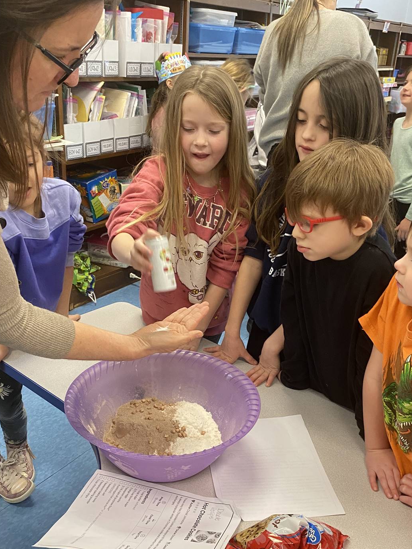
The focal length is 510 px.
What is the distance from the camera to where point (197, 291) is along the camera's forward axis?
166cm

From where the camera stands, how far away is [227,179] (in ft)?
5.30

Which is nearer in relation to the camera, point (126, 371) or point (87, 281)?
point (126, 371)

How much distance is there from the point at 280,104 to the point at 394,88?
195 inches

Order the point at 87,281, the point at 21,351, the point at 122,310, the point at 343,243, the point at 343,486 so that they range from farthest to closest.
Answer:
the point at 87,281, the point at 122,310, the point at 21,351, the point at 343,243, the point at 343,486

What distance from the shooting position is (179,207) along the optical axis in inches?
60.3

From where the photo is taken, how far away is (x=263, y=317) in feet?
5.11

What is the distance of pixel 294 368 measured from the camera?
130 centimetres

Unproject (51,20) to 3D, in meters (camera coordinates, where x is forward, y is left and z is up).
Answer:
(0.80, 0.23, 0.38)

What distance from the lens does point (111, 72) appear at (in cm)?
314

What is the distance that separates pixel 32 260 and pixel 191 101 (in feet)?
2.30

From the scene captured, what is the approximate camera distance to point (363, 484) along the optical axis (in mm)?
997

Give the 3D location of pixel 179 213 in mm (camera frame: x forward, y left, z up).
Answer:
(1533, 77, 179)

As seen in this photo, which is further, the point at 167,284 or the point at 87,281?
the point at 87,281

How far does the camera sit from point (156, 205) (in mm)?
1553

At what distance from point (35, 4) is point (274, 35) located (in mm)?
1798

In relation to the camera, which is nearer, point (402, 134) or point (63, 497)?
point (63, 497)

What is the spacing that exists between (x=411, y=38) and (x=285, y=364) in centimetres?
691

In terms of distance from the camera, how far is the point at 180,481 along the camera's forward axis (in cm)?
100

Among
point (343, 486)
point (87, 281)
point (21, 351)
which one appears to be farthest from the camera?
point (87, 281)

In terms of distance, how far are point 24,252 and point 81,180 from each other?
6.20 ft

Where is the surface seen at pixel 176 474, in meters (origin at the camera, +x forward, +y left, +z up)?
(0.97, 0.06, -0.39)

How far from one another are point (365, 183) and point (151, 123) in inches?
96.0
